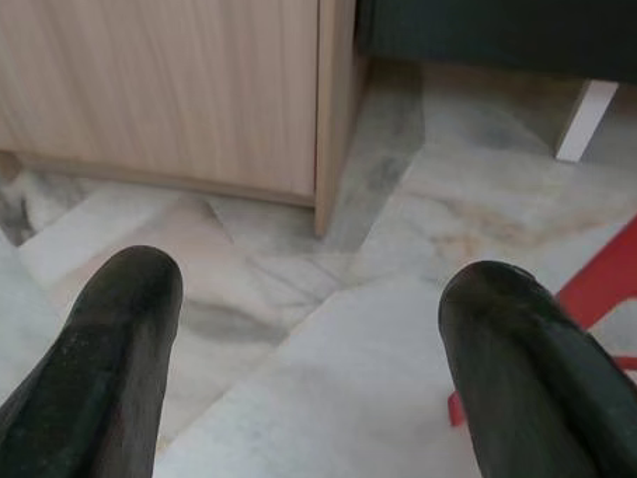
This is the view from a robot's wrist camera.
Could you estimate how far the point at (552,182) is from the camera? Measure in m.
Looking through the camera, the point at (552,182) is about 0.948 metres away.
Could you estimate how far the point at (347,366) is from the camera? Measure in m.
Looking through the camera, the point at (347,366) is about 0.733 metres away.
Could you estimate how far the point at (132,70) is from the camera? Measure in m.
Looking through the camera, the point at (132,70) is about 0.690 metres away.
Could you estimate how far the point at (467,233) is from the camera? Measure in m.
Looking through the camera, the point at (467,233) is about 0.879 metres away.
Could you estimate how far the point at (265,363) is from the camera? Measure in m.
Looking through the camera, the point at (265,363) is about 0.732 metres away.
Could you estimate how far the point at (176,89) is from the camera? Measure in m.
Looking through the camera, the point at (176,89) is about 0.701 metres away.
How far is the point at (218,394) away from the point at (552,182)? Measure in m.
The straight-line distance between the point at (218,394) and the point at (552,182) is 0.629 metres.
